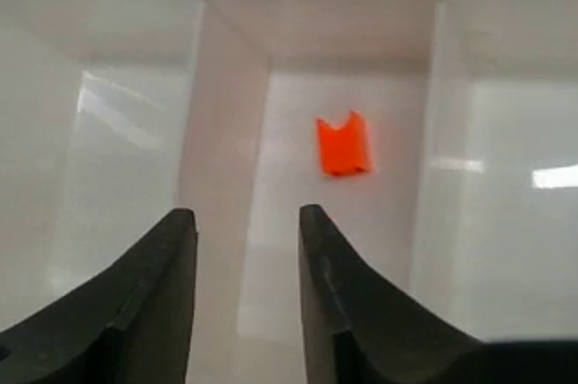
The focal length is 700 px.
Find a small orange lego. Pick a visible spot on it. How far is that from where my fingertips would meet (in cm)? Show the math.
Where the fingertips would meet: pixel (246, 222), depth ≈ 14.9 cm
Small orange lego: pixel (344, 145), depth ≈ 27.1 cm
Ahead = object depth - fingertip depth = 27.1 - 14.9 = 12.2 cm
Right of the fingertips ≈ 3.4 cm
Down from the fingertips ≈ -1.4 cm
Total distance = √(ahead² + right² + down²) = √(12.2² + 3.4² + (-1.4)²) = 12.7 cm
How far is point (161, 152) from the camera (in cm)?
32.5
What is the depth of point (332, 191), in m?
0.285
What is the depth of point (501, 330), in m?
0.250
